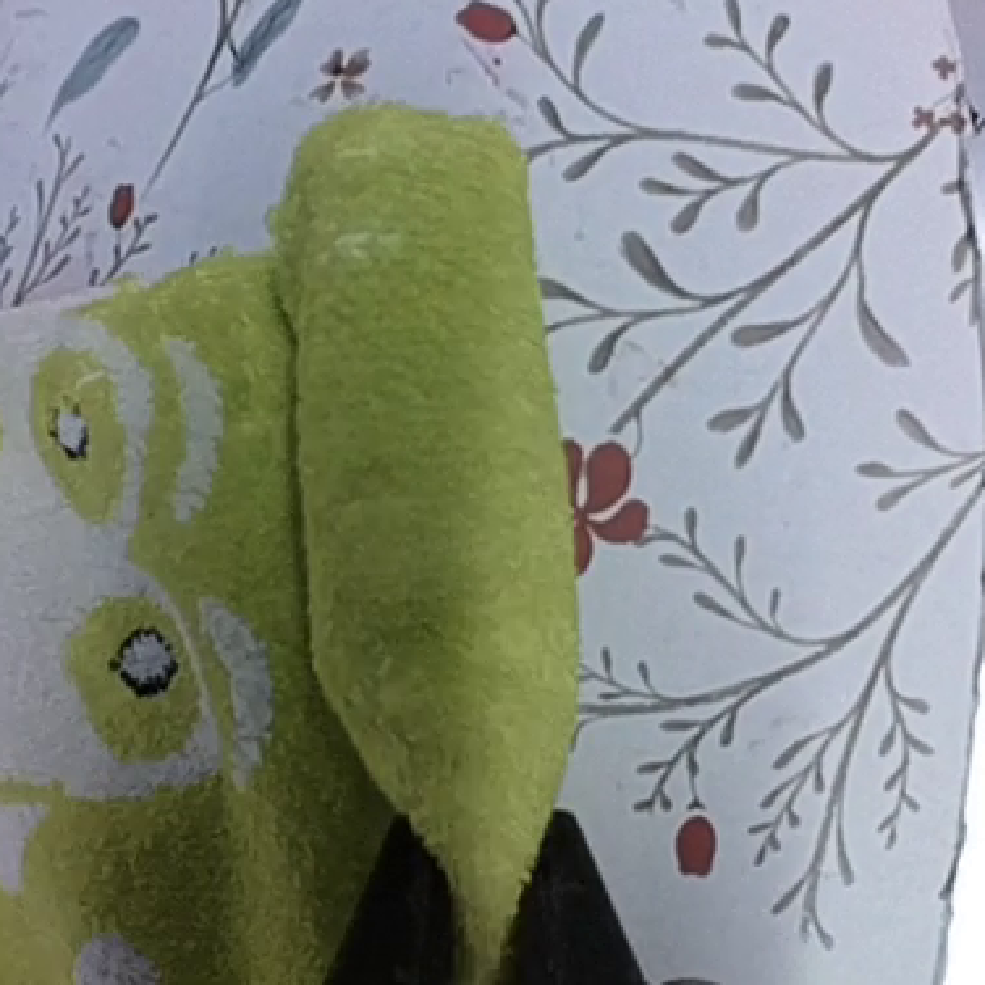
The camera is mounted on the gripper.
Q: Ignoring left-right and up-down, how far ahead of the fingers along the tool axis is the towel at 132,598? Use mm. Just the number.
A: 38
Q: Is the towel at 132,598 within 30 millimeters of the gripper's line of approach? Reply YES or NO.
A: NO
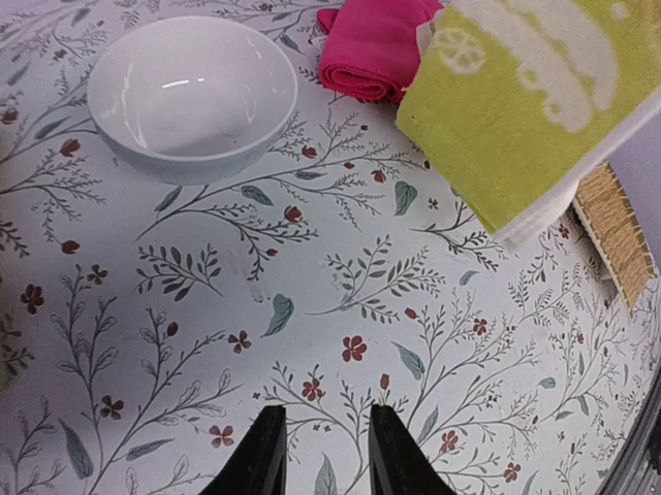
Q: Ignoring left-right and up-down, how far ahead of the fingers along the tool axis is the pink towel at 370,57? Use mm. Just the number.
A: 238
Q: Is the white bowl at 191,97 within 50 millimeters of the gripper's line of approach? Reply YES or NO.
A: NO
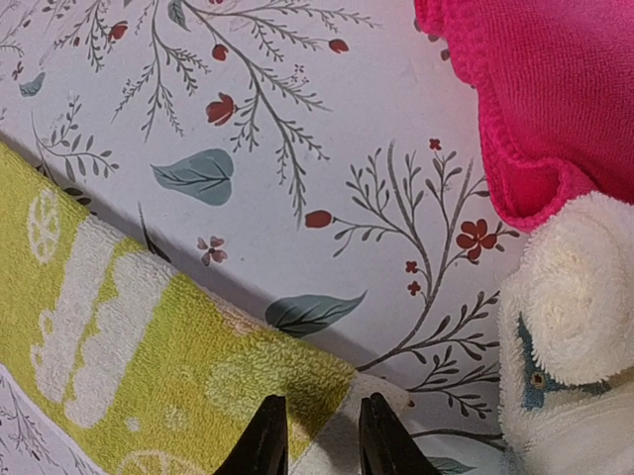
Q: Ignoring left-right and up-down, how far ahead of the fingers along the tool axis is the pink towel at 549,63? Use mm. Just the number.
A: 11
